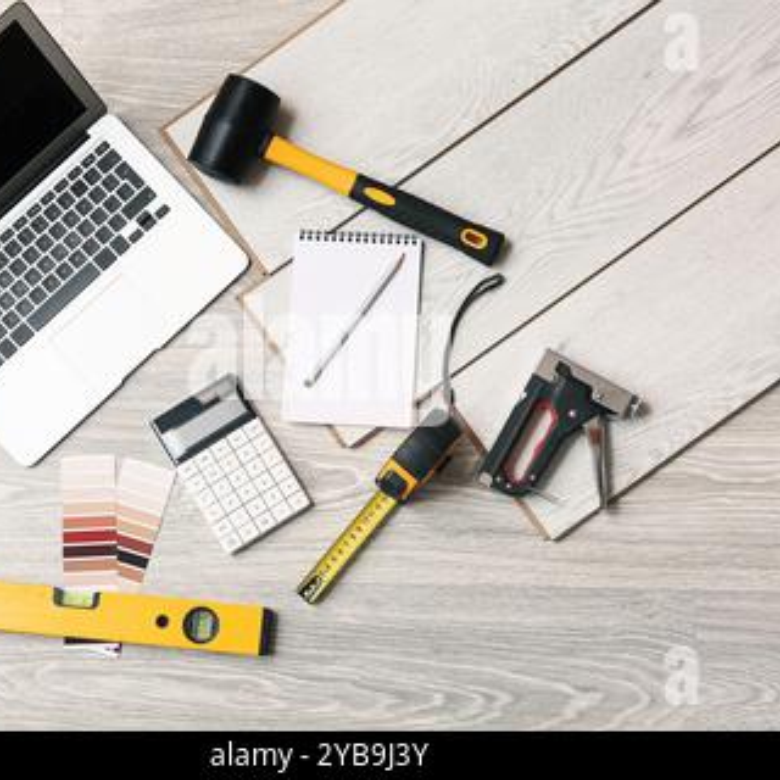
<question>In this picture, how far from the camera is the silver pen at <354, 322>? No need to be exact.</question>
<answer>From the lens, the silver pen at <354, 322> is about 182 centimetres away.</answer>
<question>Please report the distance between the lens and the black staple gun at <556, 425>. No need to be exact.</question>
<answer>Seen from the camera, the black staple gun at <556, 425> lies at a depth of 177 centimetres.</answer>
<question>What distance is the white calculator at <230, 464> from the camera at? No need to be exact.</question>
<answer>Seen from the camera, the white calculator at <230, 464> lies at a depth of 181 centimetres.</answer>
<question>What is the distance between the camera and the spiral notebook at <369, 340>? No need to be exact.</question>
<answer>The z-distance from the camera to the spiral notebook at <369, 340> is 182 centimetres.</answer>
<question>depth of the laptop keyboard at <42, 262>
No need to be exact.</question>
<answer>The z-distance from the camera to the laptop keyboard at <42, 262> is 183 centimetres.</answer>
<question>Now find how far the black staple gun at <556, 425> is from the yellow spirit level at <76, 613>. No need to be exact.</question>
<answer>In the real scene, the yellow spirit level at <76, 613> and the black staple gun at <556, 425> are separated by 54 centimetres, point to point.</answer>
